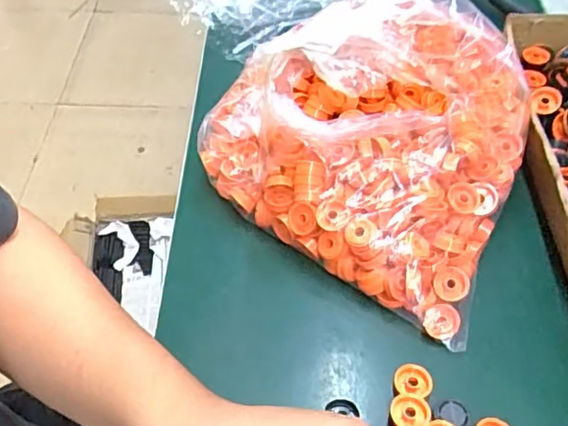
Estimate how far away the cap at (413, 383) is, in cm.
41.0
